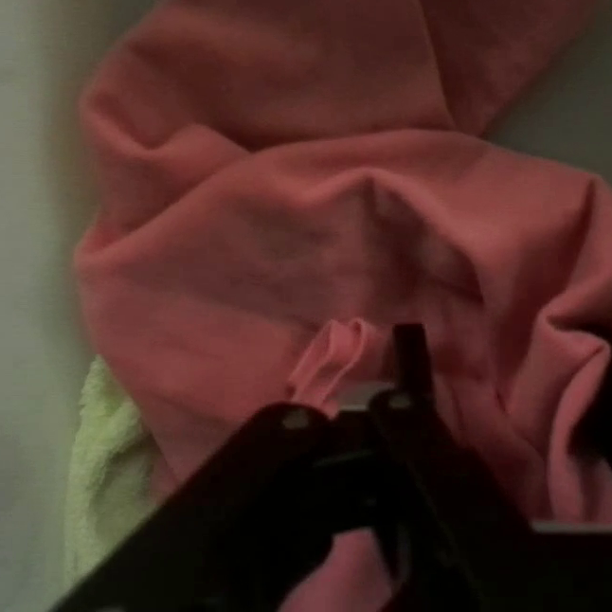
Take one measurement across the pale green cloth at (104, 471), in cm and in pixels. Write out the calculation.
Real span: about 2.3 cm
Endpoints: (69, 470), (153, 474)
Span in the image = sqrt((153 - 69)^2 + (474 - 470)^2) = 84 px
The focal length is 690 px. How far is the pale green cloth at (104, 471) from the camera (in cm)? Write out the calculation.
Distance = focal length * real span / span in the image = 690 * 2.3 / 84 = 18.9 cm
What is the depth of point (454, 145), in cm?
15.5
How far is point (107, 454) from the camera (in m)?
0.196
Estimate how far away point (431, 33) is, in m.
0.151
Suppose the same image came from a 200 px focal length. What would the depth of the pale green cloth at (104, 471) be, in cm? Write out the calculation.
Distance = focal length * real span / span in the image = 200 * 2.3 / 84 = 5.5 cm
